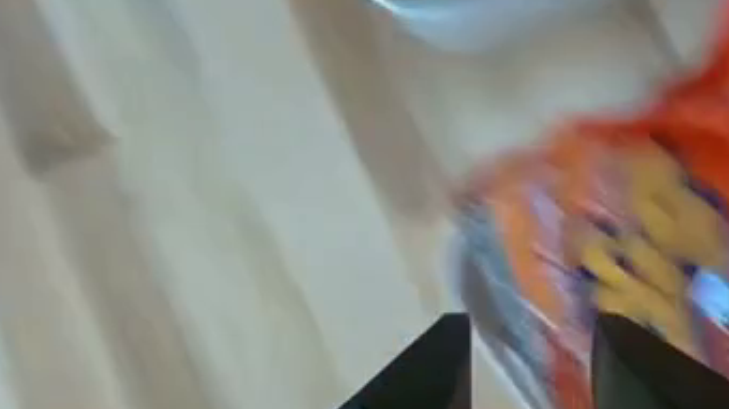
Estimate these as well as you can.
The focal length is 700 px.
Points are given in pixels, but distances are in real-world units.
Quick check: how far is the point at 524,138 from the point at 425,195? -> Looks like 0.046 metres.
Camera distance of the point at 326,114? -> It's 0.289 metres away.
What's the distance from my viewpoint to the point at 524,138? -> 0.270 metres or so.
